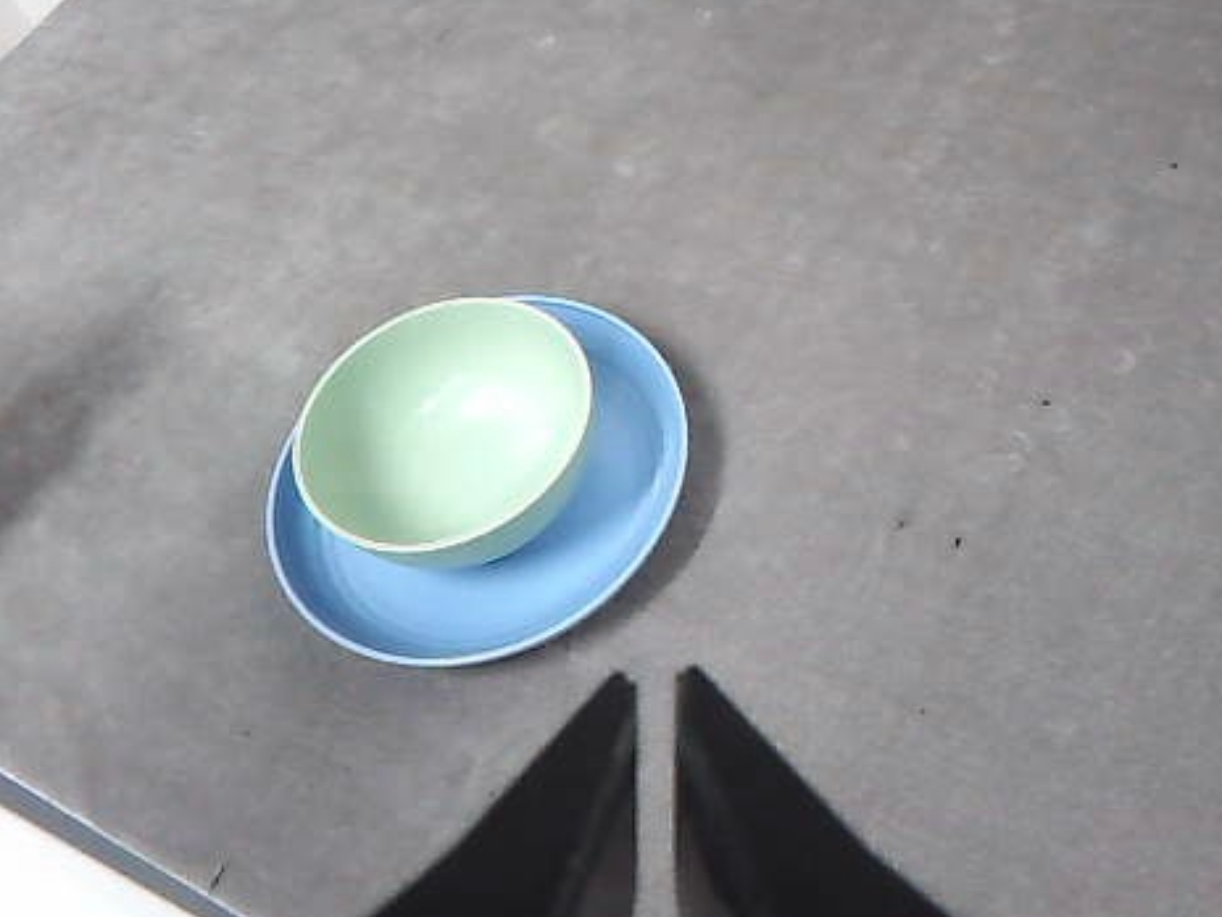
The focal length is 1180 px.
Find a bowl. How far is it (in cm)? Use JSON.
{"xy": [446, 428], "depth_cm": 56.8}
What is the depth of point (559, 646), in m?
0.51
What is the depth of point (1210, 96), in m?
0.61
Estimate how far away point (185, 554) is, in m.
0.58
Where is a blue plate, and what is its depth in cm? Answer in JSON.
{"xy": [409, 615], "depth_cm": 52.7}
